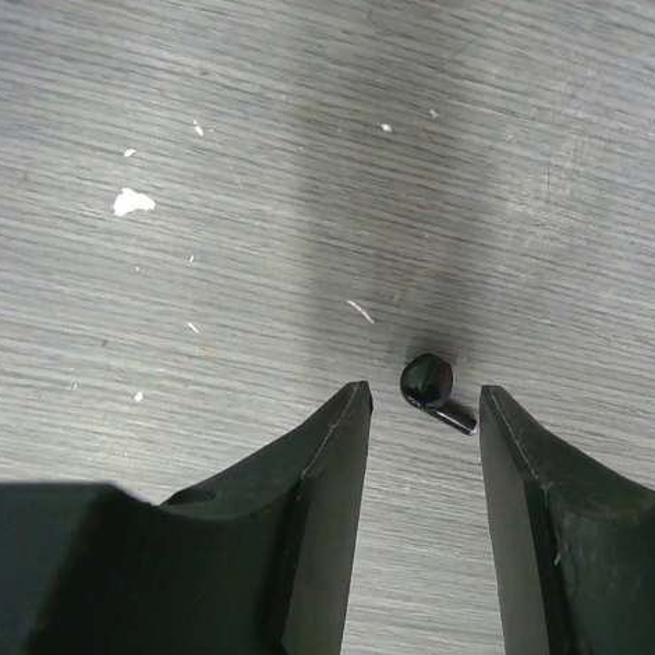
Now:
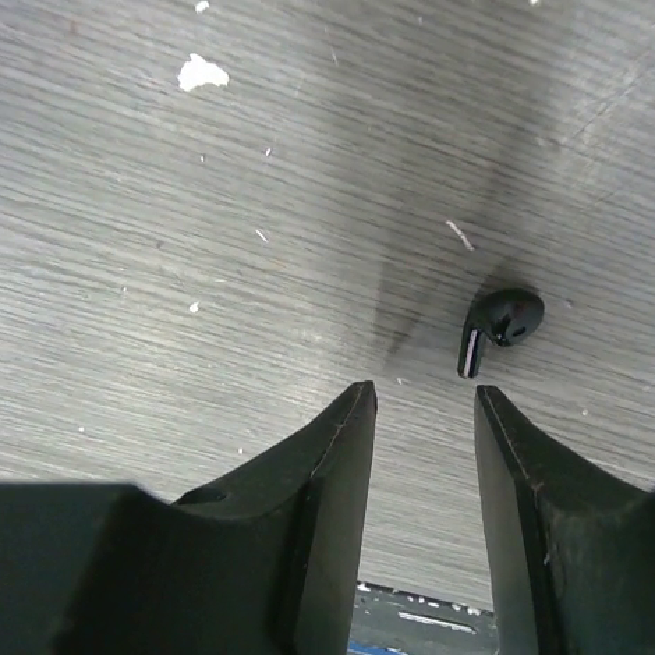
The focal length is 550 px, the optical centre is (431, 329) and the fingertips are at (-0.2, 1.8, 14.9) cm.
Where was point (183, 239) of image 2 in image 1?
[125, 336]
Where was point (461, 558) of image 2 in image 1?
[416, 616]
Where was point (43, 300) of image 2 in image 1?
[0, 403]
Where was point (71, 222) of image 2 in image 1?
[26, 331]
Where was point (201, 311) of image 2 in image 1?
[145, 399]
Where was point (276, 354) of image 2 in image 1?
[216, 432]
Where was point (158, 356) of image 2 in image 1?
[108, 445]
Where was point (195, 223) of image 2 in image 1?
[135, 322]
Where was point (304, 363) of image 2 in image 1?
[242, 437]
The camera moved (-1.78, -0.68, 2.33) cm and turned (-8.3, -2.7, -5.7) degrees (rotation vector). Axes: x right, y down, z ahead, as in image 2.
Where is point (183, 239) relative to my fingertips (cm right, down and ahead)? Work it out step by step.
In image 1: (125, 336)
Lens distortion: small
With the camera's turn undone = (125, 336) rotated by (8.3, 2.7, 5.7) degrees = (159, 228)
Shift in x = 159 − 183 = -24 px
Pixels from centre = 159 − 431 = -272 px
Depth = (focal length × move right − pixels from centre × move ahead) / shift = (550 × (-1.78) − (-272) × 2.33) / (-24) = (-979 − (-633.76)) / (-24) = -345.24 / (-24) = 14.4 cm
Right of the camera = (x − centre x) × depth / focal length = (183 − 431) × 14.4 / 550 = -6.5 cm
Down from the camera = (y − centre y) × depth / focal length = (239 − 329) × 14.4 / 550 = -2.4 cm
Offset = (right, down, depth) − fingertips = (-6.5, -2.4, 14.4) − (-0.2, 1.8, 14.9) = (-6.3, -4.2, -0.5) cm
Between the fingers? no
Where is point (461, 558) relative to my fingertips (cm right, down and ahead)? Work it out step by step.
In image 1: (416, 616)
Lens distortion: small
With the camera's turn undone = (416, 616) rotated by (8.3, 2.7, 5.7) degrees = (419, 520)
Shift in x = 419 − 461 = -42 px
Pixels from centre = 419 − 431 = -12 px
Depth = (focal length × move right − pixels from centre × move ahead) / shift = (550 × (-1.78) − (-12) × 2.33) / (-42) = (-979 − (-27.96)) / (-42) = -951.04 / (-42) = 22.6 cm
Right of the camera = (x − centre x) × depth / focal length = (461 − 431) × 22.6 / 550 = 1.2 cm
Down from the camera = (y − centre y) × depth / focal length = (558 − 329) × 22.6 / 550 = 9.4 cm
Offset = (right, down, depth) − fingertips = (1.2, 9.4, 22.6) − (-0.2, 1.8, 14.9) = (1.4, 7.6, 7.7) cm
Between the fingers? no
